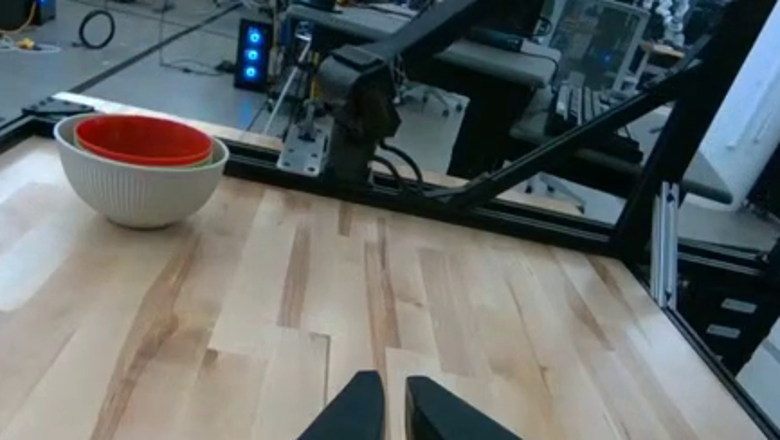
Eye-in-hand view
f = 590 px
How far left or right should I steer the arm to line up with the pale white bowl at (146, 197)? Something like 17.4 cm to the left.
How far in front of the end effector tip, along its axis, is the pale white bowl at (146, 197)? I'd say 38.7 cm.
